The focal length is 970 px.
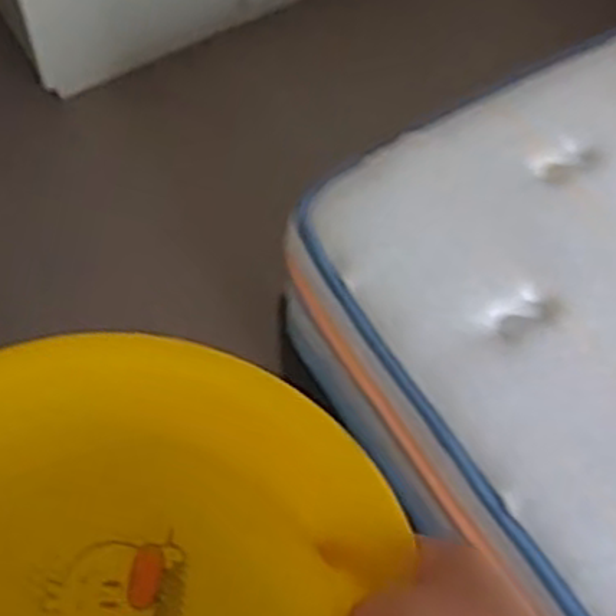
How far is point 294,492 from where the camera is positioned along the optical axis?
48.3cm

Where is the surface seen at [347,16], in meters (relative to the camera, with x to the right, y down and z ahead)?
(0.090, -0.720, 2.543)

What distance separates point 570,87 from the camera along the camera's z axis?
3.774ft

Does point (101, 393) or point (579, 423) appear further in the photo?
point (579, 423)

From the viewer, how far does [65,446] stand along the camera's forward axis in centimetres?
48.9

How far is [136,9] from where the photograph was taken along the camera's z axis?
1.802 metres

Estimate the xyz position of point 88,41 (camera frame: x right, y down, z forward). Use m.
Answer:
(-0.404, -0.483, 1.795)

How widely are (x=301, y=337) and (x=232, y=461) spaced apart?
0.701m

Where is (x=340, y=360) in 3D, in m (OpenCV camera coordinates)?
(0.035, 0.061, 1.099)

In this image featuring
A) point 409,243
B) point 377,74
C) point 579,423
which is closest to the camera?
point 579,423

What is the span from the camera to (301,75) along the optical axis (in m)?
2.634

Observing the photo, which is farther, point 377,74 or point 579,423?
point 377,74

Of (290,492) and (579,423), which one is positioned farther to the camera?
(579,423)

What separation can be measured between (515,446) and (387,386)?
161 mm

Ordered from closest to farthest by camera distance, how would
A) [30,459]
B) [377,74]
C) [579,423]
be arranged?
[30,459]
[579,423]
[377,74]

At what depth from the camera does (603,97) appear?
1144 millimetres

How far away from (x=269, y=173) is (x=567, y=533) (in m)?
1.970

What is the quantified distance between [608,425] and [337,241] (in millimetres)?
333

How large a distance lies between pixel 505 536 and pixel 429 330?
21.7cm

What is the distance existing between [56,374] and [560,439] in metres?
0.581

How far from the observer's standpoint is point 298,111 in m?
2.677

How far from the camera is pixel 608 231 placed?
3.464 ft

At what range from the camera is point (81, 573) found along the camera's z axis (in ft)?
1.617
